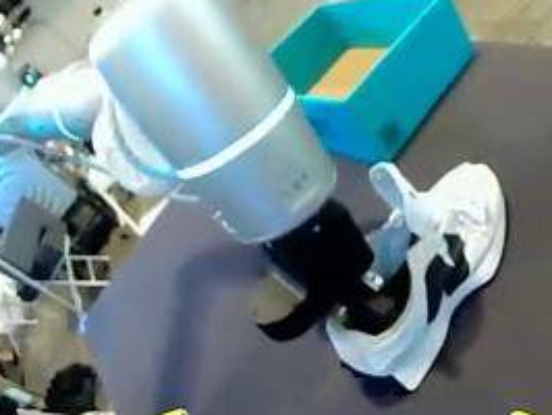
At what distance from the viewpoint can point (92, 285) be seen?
112.23 inches

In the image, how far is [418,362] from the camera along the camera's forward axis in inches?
16.58

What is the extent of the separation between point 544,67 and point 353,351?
546 mm

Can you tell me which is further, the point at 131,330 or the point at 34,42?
the point at 34,42

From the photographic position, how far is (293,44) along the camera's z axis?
3.035 ft

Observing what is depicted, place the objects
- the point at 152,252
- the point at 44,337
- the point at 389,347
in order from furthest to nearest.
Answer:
1. the point at 44,337
2. the point at 152,252
3. the point at 389,347

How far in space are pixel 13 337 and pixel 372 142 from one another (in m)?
4.479

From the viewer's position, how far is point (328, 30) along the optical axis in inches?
37.42

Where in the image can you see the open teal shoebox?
(374, 63)

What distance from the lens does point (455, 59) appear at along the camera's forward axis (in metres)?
0.684

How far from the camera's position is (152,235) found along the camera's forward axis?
3.464ft

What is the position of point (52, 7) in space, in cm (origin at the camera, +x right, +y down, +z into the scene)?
(-390.9, -346.4, 622.4)

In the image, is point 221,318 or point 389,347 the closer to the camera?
point 389,347

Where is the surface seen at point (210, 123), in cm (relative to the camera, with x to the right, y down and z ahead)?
(-4.0, -5.1, 25.9)

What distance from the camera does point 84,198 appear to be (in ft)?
11.013

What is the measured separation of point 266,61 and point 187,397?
1.834ft

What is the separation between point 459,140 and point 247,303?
1.361 feet

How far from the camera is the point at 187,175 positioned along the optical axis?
28.7 centimetres
